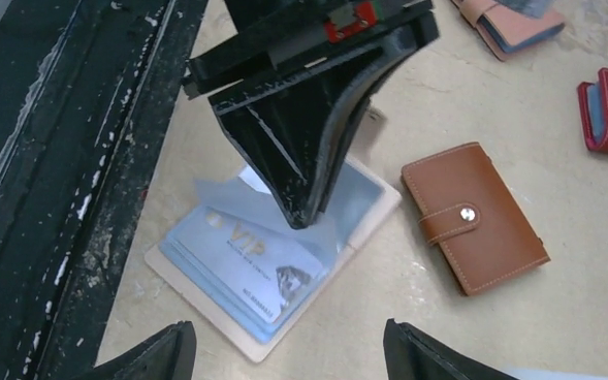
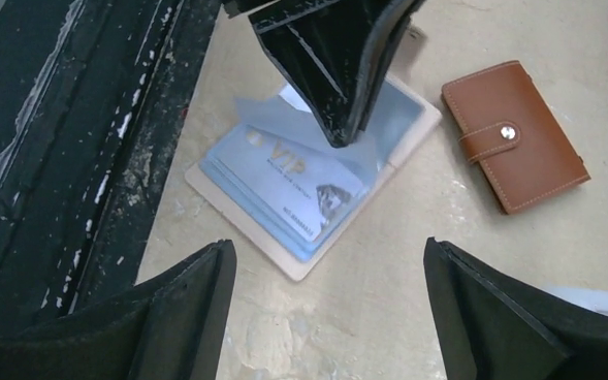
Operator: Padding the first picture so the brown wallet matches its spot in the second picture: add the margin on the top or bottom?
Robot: bottom
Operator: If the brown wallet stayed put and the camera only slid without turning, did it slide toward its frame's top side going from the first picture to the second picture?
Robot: no
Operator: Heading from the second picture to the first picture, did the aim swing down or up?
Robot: up
